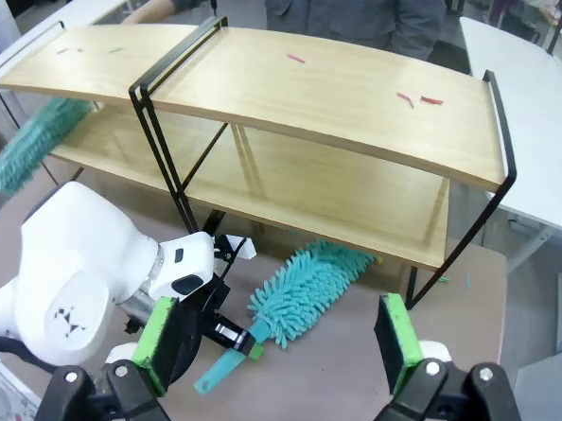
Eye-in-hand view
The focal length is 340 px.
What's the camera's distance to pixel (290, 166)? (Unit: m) 0.540 m.
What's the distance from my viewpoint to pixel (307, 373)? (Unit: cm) 50.8 cm.
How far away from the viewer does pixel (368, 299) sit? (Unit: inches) 22.6 in.
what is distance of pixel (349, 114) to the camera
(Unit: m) 0.339 m.
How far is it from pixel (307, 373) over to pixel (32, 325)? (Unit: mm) 420 mm.
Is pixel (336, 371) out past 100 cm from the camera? No.
